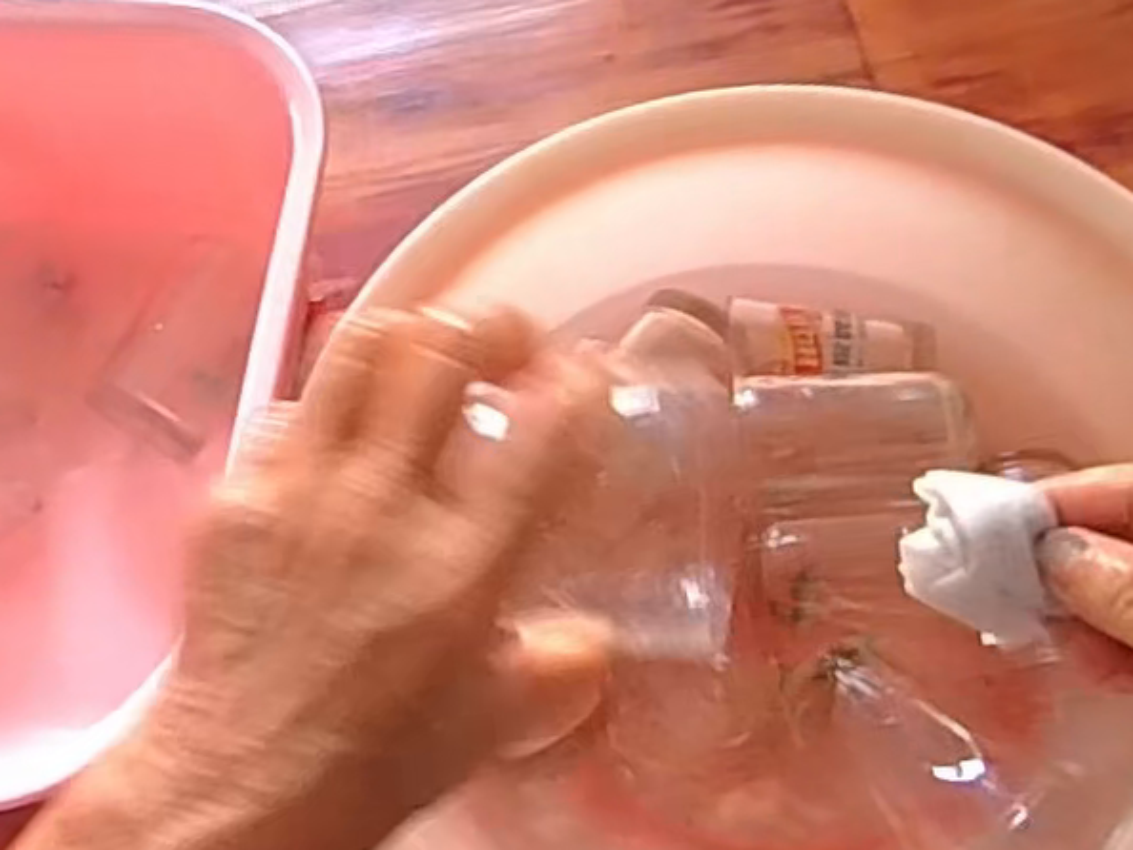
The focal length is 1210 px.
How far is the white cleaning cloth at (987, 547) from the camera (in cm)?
33.0
